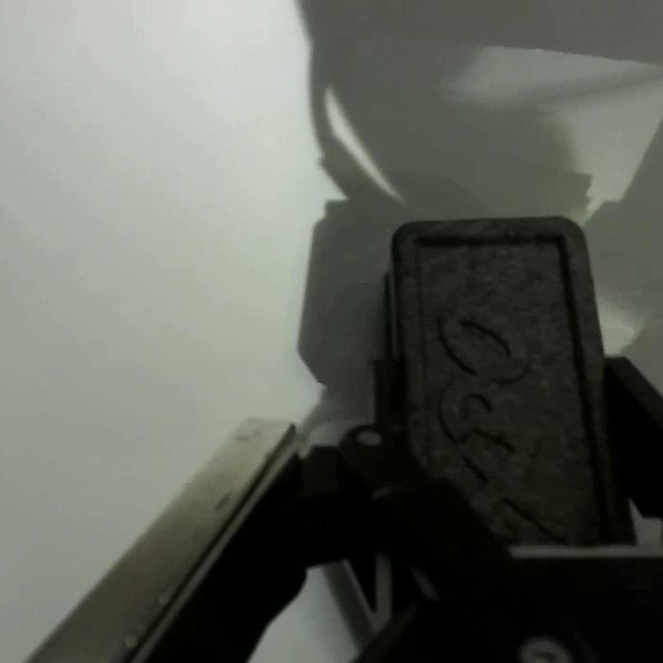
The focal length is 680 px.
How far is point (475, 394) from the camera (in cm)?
14.4
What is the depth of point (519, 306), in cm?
15.2
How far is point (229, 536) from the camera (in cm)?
9.6
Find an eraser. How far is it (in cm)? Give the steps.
Pixel: (497, 304)
Edges: (388, 404), (603, 368)
Size in the image = sqrt((603 - 388)^2 + (404 - 368)^2) = 218 px
Actual size ≈ 4.7 cm
Depth = focal length * actual size / size in the image = 680 * 4.7 / 218 = 14.7 cm
